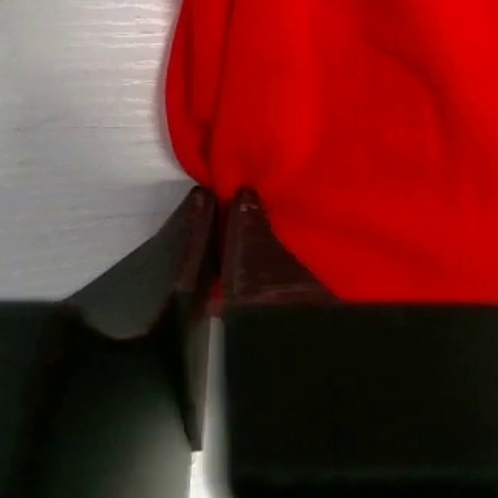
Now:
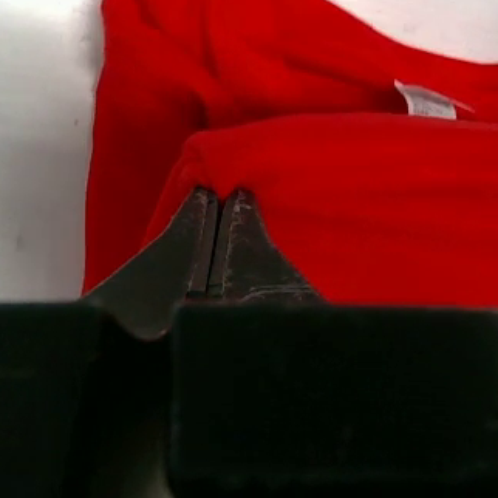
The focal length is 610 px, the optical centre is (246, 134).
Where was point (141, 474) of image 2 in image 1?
on the gripper
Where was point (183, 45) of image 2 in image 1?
out of view
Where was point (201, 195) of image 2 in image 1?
on the gripper
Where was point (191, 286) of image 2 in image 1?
on the gripper
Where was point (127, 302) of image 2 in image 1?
on the gripper
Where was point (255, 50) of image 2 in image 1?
out of view
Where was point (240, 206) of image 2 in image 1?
on the gripper
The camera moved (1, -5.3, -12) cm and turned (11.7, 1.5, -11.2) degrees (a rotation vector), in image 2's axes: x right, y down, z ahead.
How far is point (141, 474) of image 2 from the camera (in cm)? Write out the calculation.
In image 1: it moves with the camera, so can't triangulate
Depth: about 6.1 cm
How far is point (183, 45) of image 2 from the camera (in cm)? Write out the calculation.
In image 1: out of view, so can't triangulate
Depth: about 22.9 cm
